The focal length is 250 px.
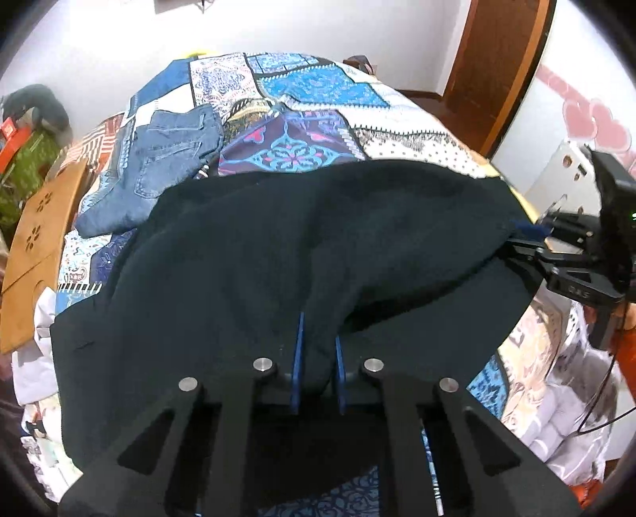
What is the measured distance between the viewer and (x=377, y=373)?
0.07 meters

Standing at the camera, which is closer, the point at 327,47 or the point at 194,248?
the point at 194,248

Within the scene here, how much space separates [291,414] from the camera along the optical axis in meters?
0.06

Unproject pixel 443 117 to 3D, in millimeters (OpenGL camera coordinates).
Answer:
(1047, 1176, -1611)

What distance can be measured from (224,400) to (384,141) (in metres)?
0.39

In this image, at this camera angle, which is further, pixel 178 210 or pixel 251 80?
pixel 251 80

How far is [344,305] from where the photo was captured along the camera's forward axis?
0.12m

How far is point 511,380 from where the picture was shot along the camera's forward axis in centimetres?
11.4

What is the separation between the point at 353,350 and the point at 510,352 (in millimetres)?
138

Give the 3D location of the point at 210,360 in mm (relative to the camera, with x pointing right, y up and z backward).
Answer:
(-57, -54, -110)

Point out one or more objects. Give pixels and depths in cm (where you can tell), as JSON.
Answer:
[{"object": "patchwork bedspread", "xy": [318, 91], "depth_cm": 43.4}, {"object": "wooden board", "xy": [35, 238]}, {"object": "wooden door", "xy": [497, 59]}]

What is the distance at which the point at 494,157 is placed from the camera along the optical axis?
1103mm

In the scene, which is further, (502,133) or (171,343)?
(502,133)

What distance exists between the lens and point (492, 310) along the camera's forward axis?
0.14 metres

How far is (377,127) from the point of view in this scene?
1.178ft

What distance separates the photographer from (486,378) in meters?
0.12

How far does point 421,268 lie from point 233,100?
537mm

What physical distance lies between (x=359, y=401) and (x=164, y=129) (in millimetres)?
530
